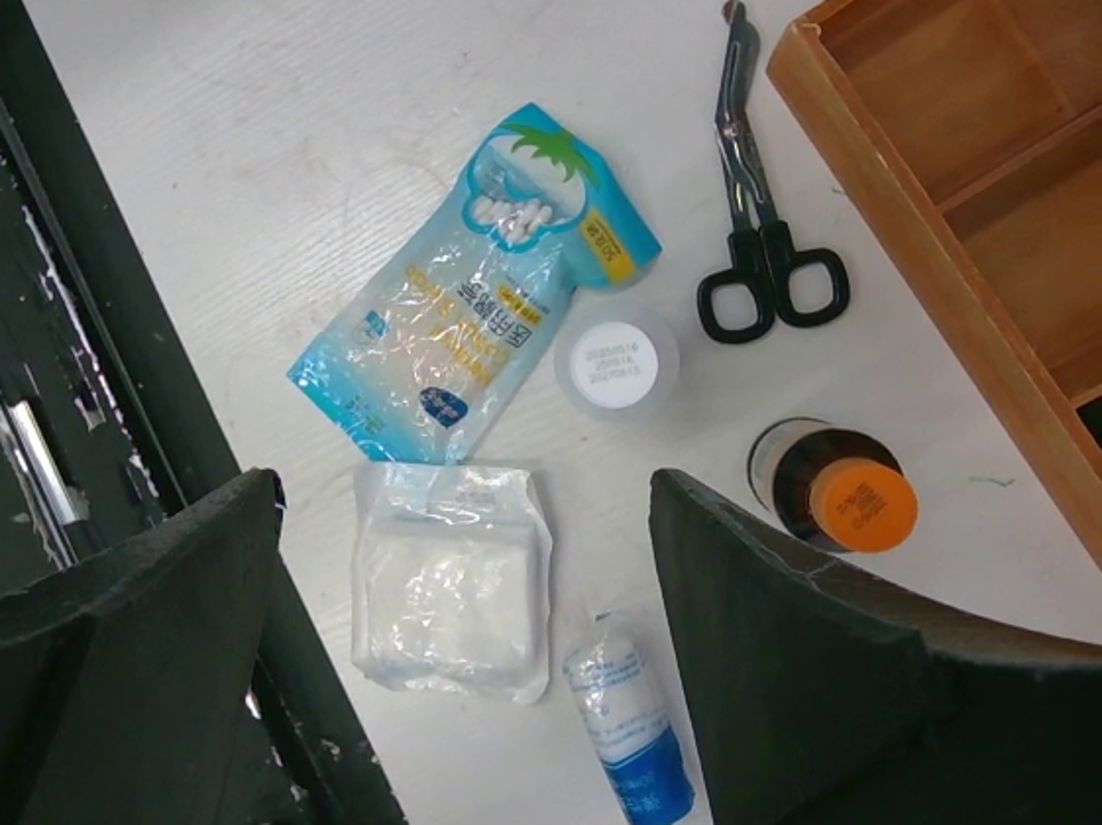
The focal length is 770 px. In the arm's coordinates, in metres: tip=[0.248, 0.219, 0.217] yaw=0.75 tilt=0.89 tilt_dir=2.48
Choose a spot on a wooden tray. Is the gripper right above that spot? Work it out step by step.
Wooden tray: at (941, 81)
Where the gripper would land: (549, 426)
Gap right in the picture ≈ 0.162 m
Gap up in the picture ≈ 0.147 m
Picture right, in the arm's axes = (cos(yaw), sin(yaw)) = (cos(0.75), sin(0.75)) = (0.732, 0.682)
Picture up, in the arm's axes = (-sin(yaw), cos(yaw)) = (-0.682, 0.732)
Move = gap right × picture right + gap up × picture up = 0.162 × (0.732, 0.682) + 0.147 × (-0.682, 0.732) = (0.018, 0.218) m
Goal = tip + move = (0.248, 0.219) + (0.018, 0.218) = (0.266, 0.437) m
Distance to move = √(0.018² + 0.218²) = 0.219 m
Lined up (within 0.02 m)? 0.219 ≥ 0.02, so no
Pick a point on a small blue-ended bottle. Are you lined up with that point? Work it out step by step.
Small blue-ended bottle: at (619, 698)
Where the gripper would land: (549, 426)
Gap right in the picture ≈ 0.033 m
Gap up in the picture ≈ -0.113 m
Picture right, in the arm's axes = (cos(yaw), sin(yaw)) = (cos(0.75), sin(0.75)) = (0.732, 0.682)
Picture up, in the arm's axes = (-sin(yaw), cos(yaw)) = (-0.682, 0.732)
Move = gap right × picture right + gap up × picture up = 0.033 × (0.732, 0.682) + (-0.113) × (-0.682, 0.732) = (0.101, -0.060) m
Goal = tip + move = (0.248, 0.219) + (0.101, -0.060) = (0.349, 0.159) m
Distance to move = √(0.101² + (-0.060)²) = 0.117 m
Lined up (within 0.02 m)? 0.117 ≥ 0.02, so no
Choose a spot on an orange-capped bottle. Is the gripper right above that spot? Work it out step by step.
Orange-capped bottle: at (833, 484)
Where the gripper would land: (549, 426)
Gap right in the picture ≈ 0.099 m
Gap up in the picture ≈ -0.011 m
Picture right, in the arm's axes = (cos(yaw), sin(yaw)) = (cos(0.75), sin(0.75)) = (0.732, 0.682)
Picture up, in the arm's axes = (-sin(yaw), cos(yaw)) = (-0.682, 0.732)
Move = gap right × picture right + gap up × picture up = 0.099 × (0.732, 0.682) + (-0.011) × (-0.682, 0.732) = (0.080, 0.059) m
Goal = tip + move = (0.248, 0.219) + (0.080, 0.059) = (0.328, 0.278) m
Distance to move = √(0.080² + 0.059²) = 0.099 m
Lined up (within 0.02 m)? 0.099 ≥ 0.02, so no
